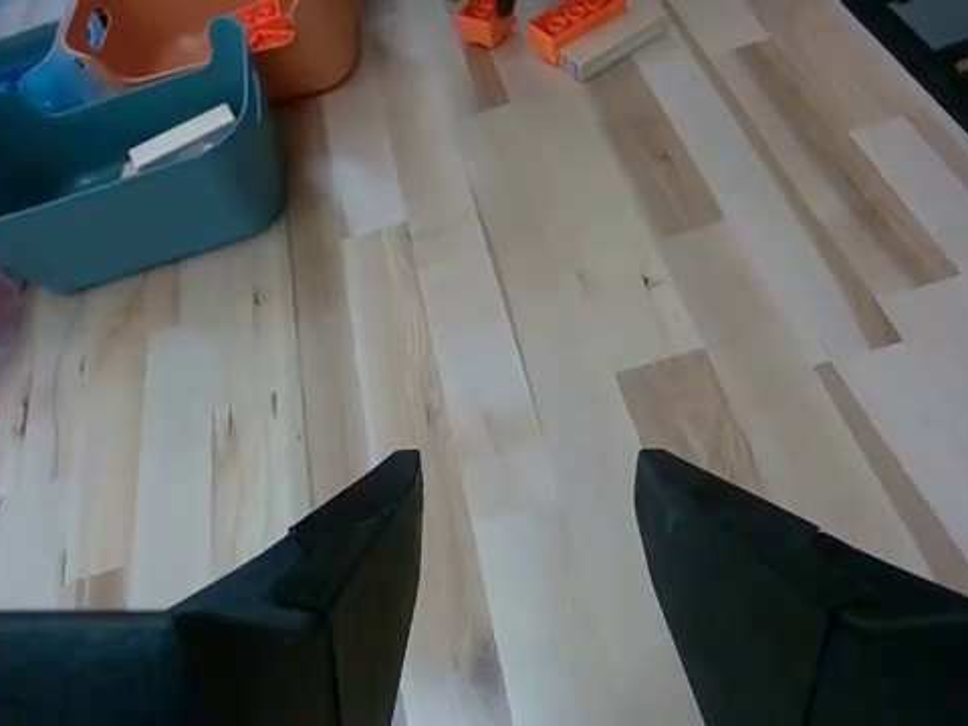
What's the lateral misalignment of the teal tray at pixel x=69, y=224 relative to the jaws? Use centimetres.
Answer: 24.7 centimetres to the left
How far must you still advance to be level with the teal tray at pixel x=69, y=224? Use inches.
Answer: 11.5 inches
